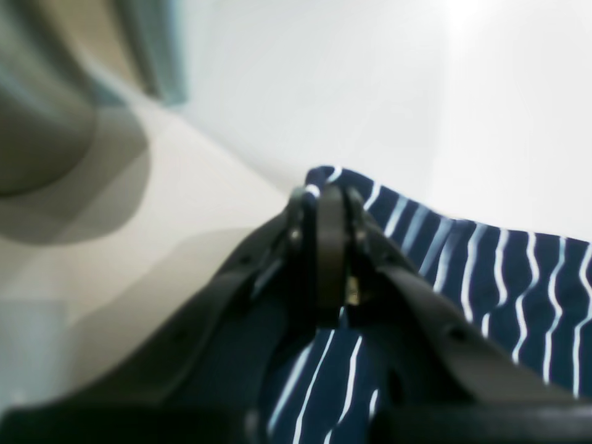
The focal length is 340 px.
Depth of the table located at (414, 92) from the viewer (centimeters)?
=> About 23.1 centimeters.
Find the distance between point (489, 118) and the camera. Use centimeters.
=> About 23.6 centimeters.
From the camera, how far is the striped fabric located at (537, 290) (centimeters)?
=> About 21.9 centimeters.
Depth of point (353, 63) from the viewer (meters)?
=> About 0.229 meters.
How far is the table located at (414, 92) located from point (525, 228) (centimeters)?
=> About 12.5 centimeters.
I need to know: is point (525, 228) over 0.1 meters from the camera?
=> Yes.
